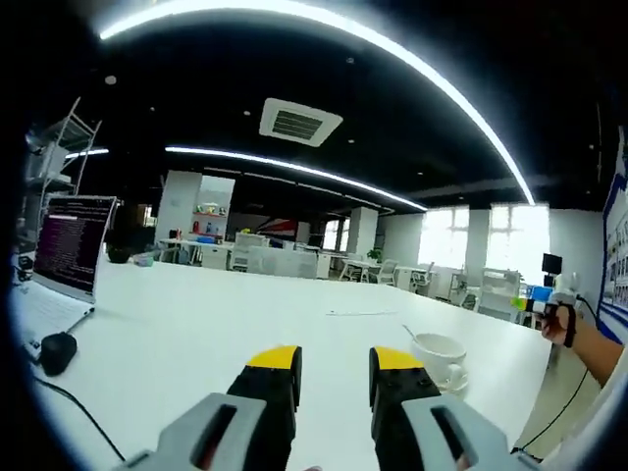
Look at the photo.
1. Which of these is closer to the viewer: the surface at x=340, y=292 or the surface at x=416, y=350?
the surface at x=416, y=350
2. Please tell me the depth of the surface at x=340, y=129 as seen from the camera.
254.2cm
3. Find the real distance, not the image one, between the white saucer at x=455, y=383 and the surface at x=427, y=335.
11.3cm
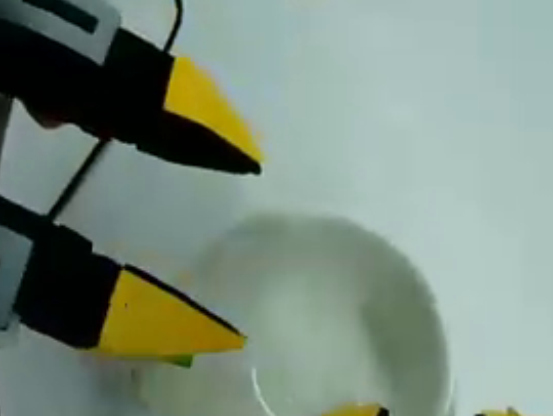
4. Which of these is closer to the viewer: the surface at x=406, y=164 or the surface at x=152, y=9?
the surface at x=406, y=164
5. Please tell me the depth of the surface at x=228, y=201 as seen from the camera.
22.5cm
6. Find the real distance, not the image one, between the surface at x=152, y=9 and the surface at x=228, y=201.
19.8cm
